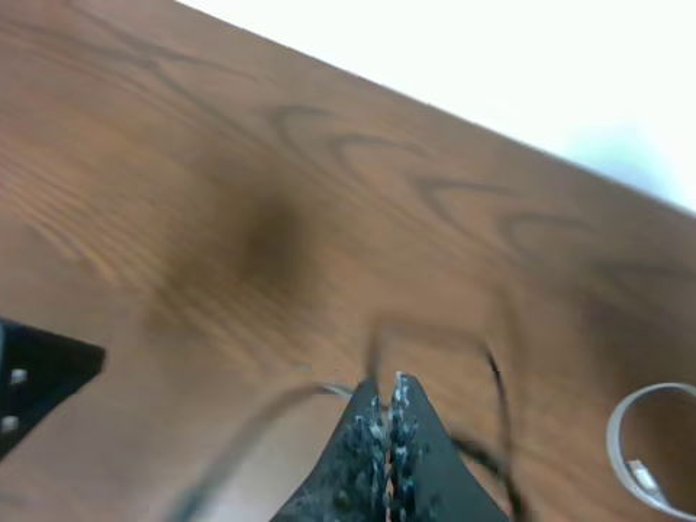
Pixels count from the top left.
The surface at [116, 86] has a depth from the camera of 0.60 metres.
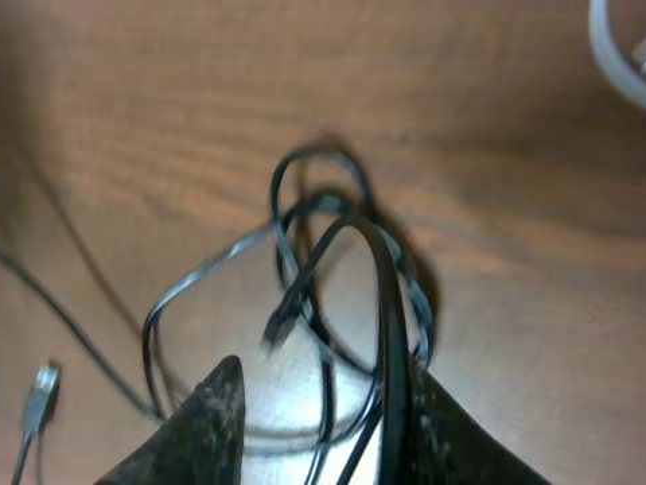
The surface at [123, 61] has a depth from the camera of 0.25 metres.
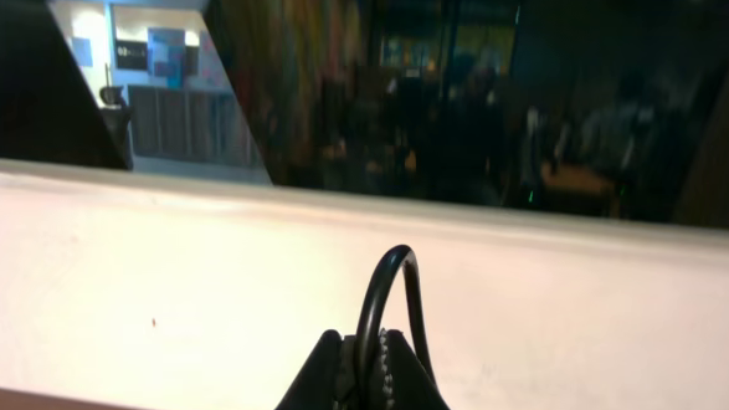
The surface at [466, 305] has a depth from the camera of 0.53 metres.
